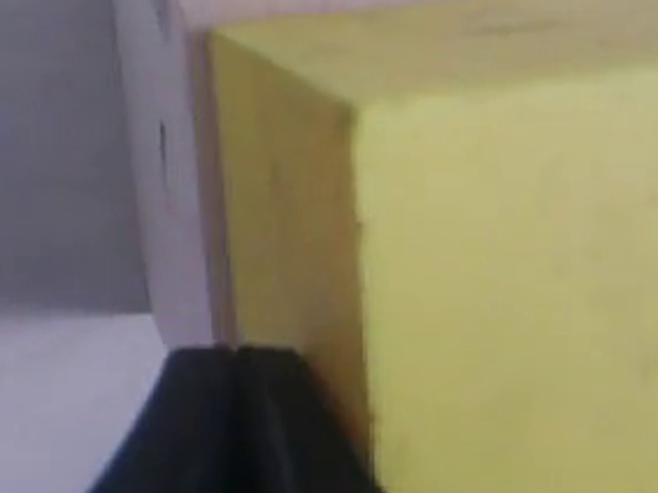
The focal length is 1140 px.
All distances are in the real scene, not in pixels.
Measured point to point, point (75, 166) and point (91, 70) are 20 mm apart.
Point (547, 431) appears at a camera distance of 107 mm.
The front-to-back separation from point (591, 8) back to point (75, 166) is 90 mm.
From point (591, 8) to point (517, 205) it is 44 mm.
